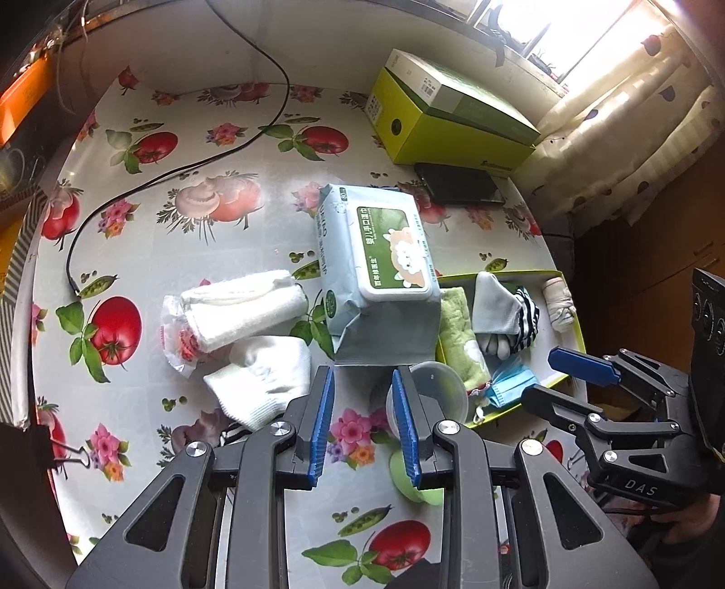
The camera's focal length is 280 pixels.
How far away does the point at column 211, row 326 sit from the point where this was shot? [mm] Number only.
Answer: 177
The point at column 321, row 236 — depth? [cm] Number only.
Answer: 25.5
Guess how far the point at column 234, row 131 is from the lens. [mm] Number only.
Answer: 304
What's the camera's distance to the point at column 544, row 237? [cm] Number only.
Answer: 66.3
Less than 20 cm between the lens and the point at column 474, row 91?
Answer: no
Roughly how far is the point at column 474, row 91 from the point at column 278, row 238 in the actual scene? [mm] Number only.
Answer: 336
